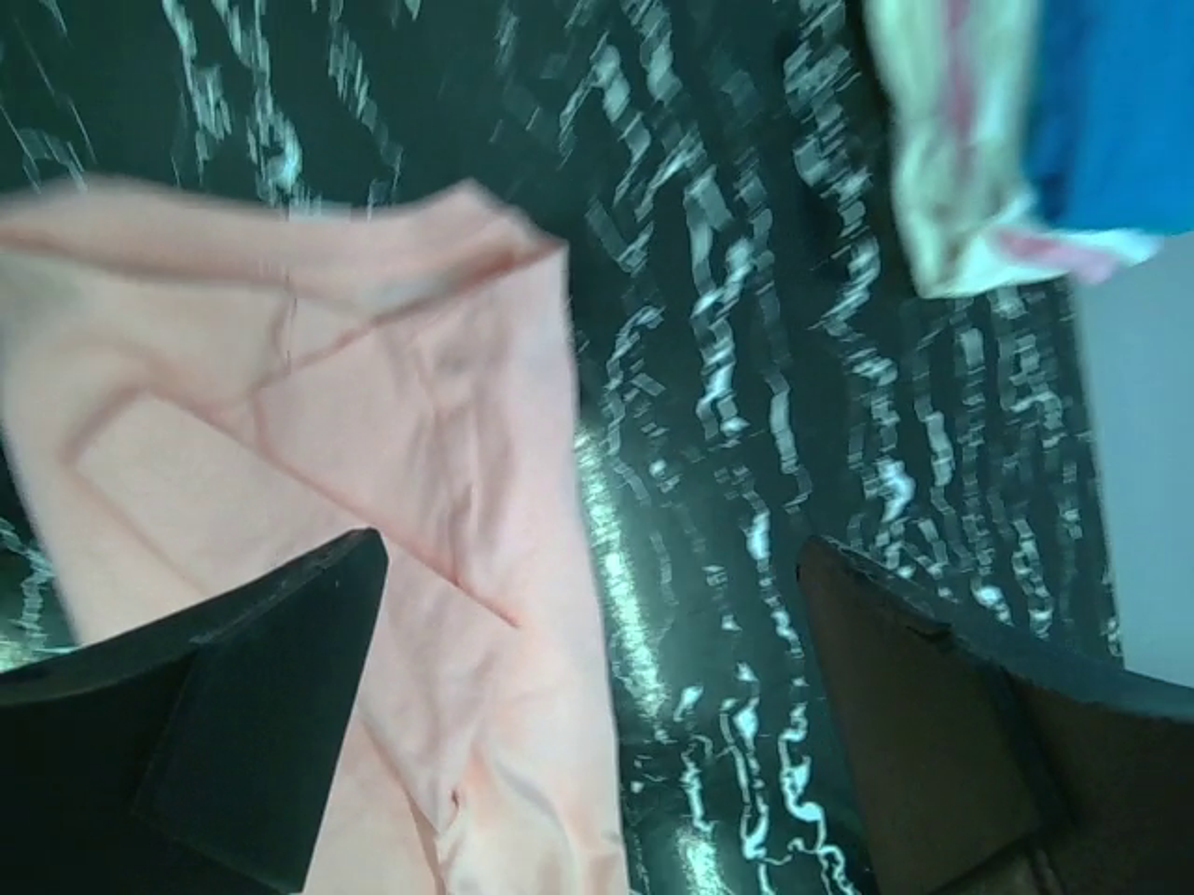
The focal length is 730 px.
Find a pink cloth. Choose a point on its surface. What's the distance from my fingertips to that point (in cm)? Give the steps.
Where the fingertips would meet: pixel (590, 548), depth: about 14.9 cm
Pink cloth: pixel (237, 383), depth: about 28.3 cm
Ahead = object depth - fingertip depth = 28.3 - 14.9 = 13.4 cm
Right of the fingertips: about -14.0 cm
Down from the fingertips: about -4.7 cm
Total distance = sqrt(ahead^2 + right^2 + down^2) = sqrt(13.4^2 + (-14.0)^2 + (-4.7)^2) = 19.9 cm
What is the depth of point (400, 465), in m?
0.32
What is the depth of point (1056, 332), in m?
0.58
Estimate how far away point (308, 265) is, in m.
0.29
